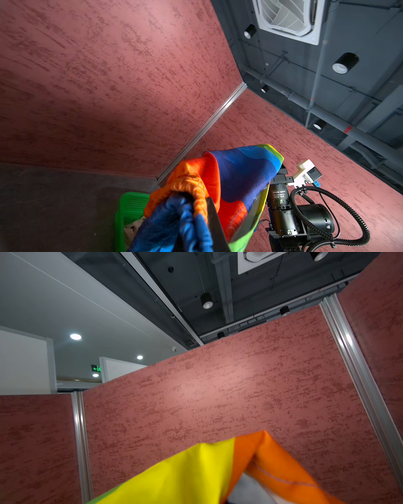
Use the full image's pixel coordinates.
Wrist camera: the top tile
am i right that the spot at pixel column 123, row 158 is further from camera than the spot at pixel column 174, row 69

yep

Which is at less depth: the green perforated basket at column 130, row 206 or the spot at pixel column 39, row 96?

It's the spot at pixel column 39, row 96.

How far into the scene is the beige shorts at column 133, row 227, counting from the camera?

The depth is 60.6 centimetres.

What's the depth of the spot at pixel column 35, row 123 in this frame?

50.4 centimetres.

